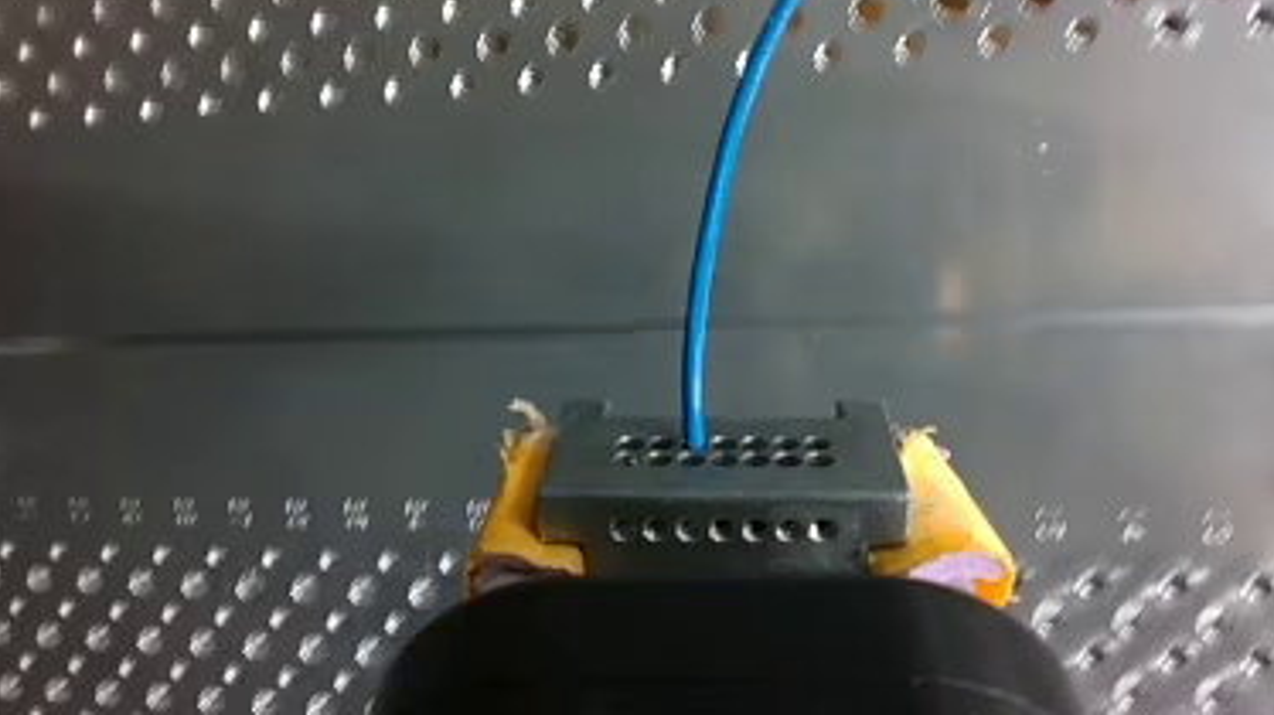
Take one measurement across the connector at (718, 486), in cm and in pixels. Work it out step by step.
True size ≈ 4.2 cm
Edges: (543, 486), (904, 486)
Size in pixels = 904 − 543 = 361 px
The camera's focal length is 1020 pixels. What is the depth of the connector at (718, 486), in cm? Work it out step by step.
Distance from the camera = focal length × true size / size in pixels = 1020 × 4.2 / 361 = 11.9 cm
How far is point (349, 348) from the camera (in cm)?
30.0
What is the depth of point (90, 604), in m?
0.34
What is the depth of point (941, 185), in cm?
25.6
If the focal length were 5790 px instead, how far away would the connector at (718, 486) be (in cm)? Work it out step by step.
Distance from the camera = focal length × true size / size in pixels = 5790 × 4.2 / 361 = 67.4 cm
